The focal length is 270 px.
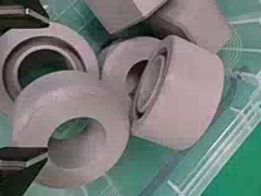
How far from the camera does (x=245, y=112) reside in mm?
245

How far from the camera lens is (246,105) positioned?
24.5cm

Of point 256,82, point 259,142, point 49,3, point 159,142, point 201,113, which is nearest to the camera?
point 201,113

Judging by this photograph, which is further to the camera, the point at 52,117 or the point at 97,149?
the point at 97,149

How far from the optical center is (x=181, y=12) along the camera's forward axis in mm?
259

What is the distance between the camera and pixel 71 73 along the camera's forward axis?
0.779 feet

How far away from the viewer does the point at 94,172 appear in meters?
0.254

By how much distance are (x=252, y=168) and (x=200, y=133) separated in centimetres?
29.9

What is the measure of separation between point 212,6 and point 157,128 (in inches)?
5.27

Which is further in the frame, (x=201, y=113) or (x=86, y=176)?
(x=86, y=176)

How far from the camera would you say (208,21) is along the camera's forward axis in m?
0.260

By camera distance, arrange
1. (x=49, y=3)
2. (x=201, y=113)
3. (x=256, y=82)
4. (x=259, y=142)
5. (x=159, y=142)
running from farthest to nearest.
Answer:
(x=259, y=142)
(x=49, y=3)
(x=256, y=82)
(x=159, y=142)
(x=201, y=113)

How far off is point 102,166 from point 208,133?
0.103m

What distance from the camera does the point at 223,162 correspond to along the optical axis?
0.252 meters

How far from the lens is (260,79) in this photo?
25.6 cm

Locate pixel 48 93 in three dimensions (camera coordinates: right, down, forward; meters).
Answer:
(-0.061, -0.004, 0.215)

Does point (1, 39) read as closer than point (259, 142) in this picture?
Yes

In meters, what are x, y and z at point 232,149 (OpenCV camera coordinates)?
(0.098, 0.050, 0.252)

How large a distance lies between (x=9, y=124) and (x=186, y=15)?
21.9 cm

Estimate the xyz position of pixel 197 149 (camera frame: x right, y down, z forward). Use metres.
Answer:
(0.063, 0.048, 0.250)

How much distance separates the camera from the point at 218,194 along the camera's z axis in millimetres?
439

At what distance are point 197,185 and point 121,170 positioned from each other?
98 millimetres

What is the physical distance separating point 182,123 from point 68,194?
135mm
